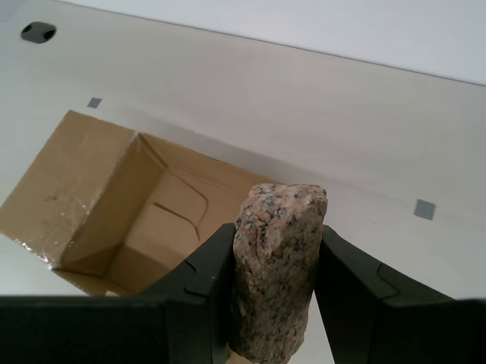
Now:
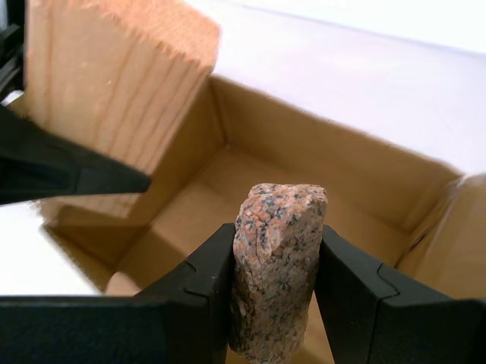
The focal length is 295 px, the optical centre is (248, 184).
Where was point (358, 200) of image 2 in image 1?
hidden
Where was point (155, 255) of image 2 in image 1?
[132, 262]
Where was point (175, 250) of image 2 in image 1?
[145, 256]
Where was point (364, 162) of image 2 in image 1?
[253, 182]
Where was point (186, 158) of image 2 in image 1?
[138, 190]
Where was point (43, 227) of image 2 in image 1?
[53, 270]
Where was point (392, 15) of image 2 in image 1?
[283, 28]
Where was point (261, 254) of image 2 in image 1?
moved
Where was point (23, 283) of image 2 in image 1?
hidden
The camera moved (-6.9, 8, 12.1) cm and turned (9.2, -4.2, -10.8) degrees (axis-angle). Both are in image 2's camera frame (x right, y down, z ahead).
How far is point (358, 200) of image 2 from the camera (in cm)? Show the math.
Match in image 1: hidden, so can't triangulate
Estimated depth ~ 29.1 cm
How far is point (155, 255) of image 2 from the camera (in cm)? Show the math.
Match in image 1: (132, 262)
Lens distortion: small
With the camera's turn undone = (132, 262) rotated by (-9.2, 4.2, 10.8) degrees = (134, 290)
Disparity in y = 290 - 255 = 35 px
Pixels from centre = 290 - 184 = 106 px
Depth = (focal length * move down - pixels from centre * move ahead) / disparity = (295 * 8 - 106 * 12.1) / 35 = (2360 - 1282.6) / 35 = 1077.4 / 35 = 30.8 cm
